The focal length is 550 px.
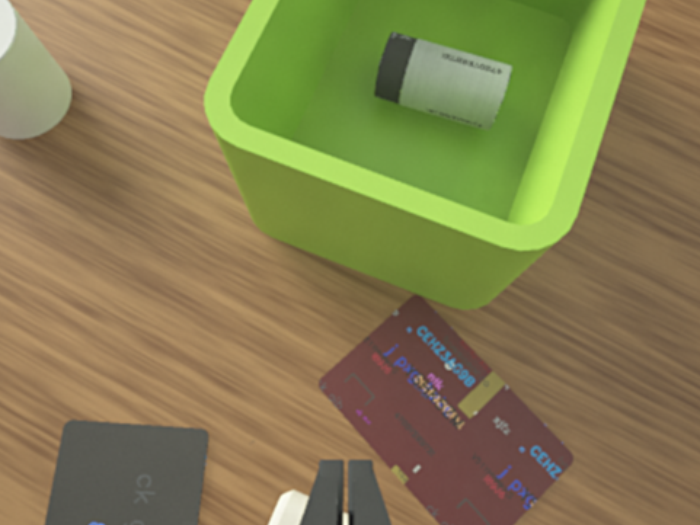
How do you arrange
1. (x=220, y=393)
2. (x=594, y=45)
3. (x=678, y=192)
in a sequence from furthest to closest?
1. (x=678, y=192)
2. (x=220, y=393)
3. (x=594, y=45)

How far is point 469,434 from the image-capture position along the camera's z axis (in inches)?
8.02

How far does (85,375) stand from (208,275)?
0.060 metres

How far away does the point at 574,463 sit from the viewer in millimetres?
202

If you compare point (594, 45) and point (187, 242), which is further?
point (187, 242)

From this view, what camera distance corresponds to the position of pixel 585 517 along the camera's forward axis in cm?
19.6

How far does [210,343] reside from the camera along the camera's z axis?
0.214m

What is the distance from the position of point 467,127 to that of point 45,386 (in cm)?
19.8

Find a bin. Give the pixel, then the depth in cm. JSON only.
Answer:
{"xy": [333, 109], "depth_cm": 24.1}

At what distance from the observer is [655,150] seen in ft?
0.789

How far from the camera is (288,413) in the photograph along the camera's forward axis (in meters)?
0.206

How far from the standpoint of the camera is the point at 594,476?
20.0cm

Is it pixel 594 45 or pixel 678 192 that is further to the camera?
pixel 678 192

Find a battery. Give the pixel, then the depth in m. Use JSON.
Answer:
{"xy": [441, 80], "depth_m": 0.218}

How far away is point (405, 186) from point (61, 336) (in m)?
0.149

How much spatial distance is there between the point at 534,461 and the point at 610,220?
0.104 m

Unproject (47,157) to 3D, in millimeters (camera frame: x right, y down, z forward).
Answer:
(-128, -44, 237)

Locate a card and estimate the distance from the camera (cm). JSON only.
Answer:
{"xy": [446, 426], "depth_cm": 20.4}

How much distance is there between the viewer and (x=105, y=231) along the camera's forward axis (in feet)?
0.745

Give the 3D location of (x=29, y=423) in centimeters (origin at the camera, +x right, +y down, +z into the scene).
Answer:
(-11.9, 6.0, 20.4)
